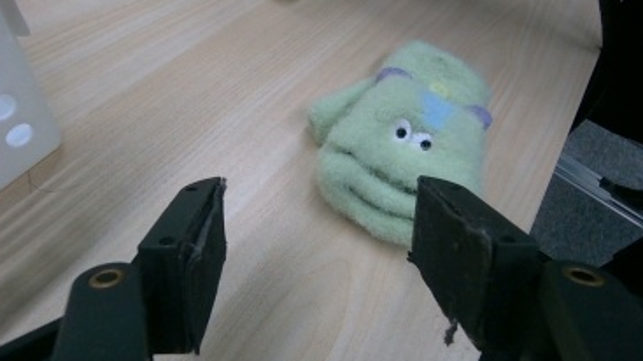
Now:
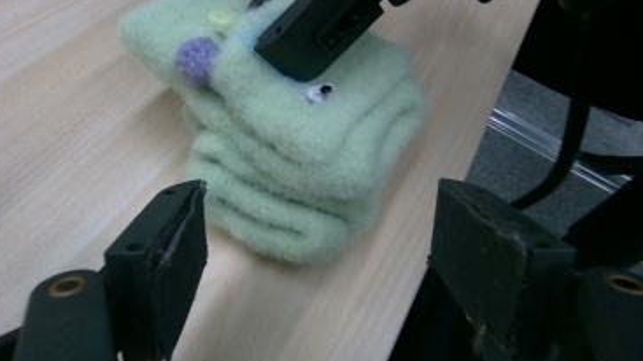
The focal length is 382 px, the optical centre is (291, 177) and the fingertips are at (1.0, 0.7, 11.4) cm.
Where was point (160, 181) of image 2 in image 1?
[287, 169]
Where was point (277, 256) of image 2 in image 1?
[395, 240]
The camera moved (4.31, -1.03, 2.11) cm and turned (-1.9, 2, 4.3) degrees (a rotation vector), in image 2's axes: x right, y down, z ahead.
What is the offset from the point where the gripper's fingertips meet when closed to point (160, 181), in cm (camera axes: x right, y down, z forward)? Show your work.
Same point in image 1: (287, 169)
Lens distortion: small
Without the rotation = (287, 169) rotated by (1.9, -2, -4.3) degrees = (273, 157)
Shift in x = 273 - 160 = 113 px
Pixels from centre = 273 - 291 = -18 px
Depth = (focal length · move right - pixels from centre · move ahead) / shift = (382 · 4.31 - (-18) · 2.11) / 113 = (1646.42 - (-37.98)) / 113 = 1684.4 / 113 = 14.9 cm
Right of the camera = (x - centre x) · depth / focal length = (160 - 291) · 14.9 / 382 = -5.1 cm
Down from the camera = (y - centre y) · depth / focal length = (181 - 177) · 14.9 / 382 = 0.2 cm
From the fingertips = (right, down, depth) - fingertips = (-5.1, 0.2, 14.9) - (1.0, 0.7, 11.4) = (-6.1, -0.5, 3.5) cm
Would closing now pinch that exact spot? no
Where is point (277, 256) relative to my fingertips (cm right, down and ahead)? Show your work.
Same point in image 1: (395, 240)
Lens distortion: small
Without the rotation = (395, 240) rotated by (1.9, -2, -4.3) degrees = (384, 219)
Shift in x = 384 - 277 = 107 px
Pixels from centre = 384 - 291 = 93 px
Depth = (focal length · move right - pixels from centre · move ahead) / shift = (382 · 4.31 - 93 · 2.11) / 107 = (1646.42 - 196.23) / 107 = 1450.19 / 107 = 13.6 cm
Right of the camera = (x - centre x) · depth / focal length = (277 - 291) · 13.6 / 382 = -0.5 cm
Down from the camera = (y - centre y) · depth / focal length = (256 - 177) · 13.6 / 382 = 2.8 cm
From the fingertips = (right, down, depth) - fingertips = (-0.5, 2.8, 13.6) - (1.0, 0.7, 11.4) = (-1.5, 2.1, 2.2) cm
Would closing now pinch that exact spot? no
